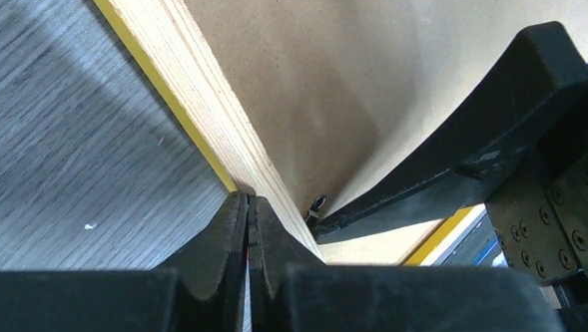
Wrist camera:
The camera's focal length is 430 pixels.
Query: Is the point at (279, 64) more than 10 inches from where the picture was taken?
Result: no
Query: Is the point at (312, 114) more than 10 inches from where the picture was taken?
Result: no
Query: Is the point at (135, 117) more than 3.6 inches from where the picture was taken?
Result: yes
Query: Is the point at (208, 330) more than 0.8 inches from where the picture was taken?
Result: yes
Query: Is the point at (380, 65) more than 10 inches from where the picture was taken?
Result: no
